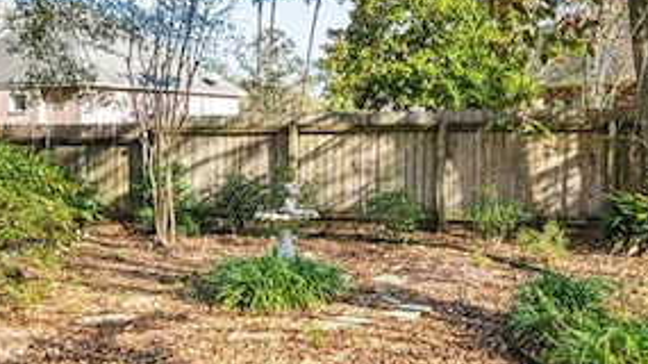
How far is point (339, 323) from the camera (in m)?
4.215
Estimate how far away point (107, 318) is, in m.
4.227
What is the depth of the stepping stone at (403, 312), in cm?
451.6
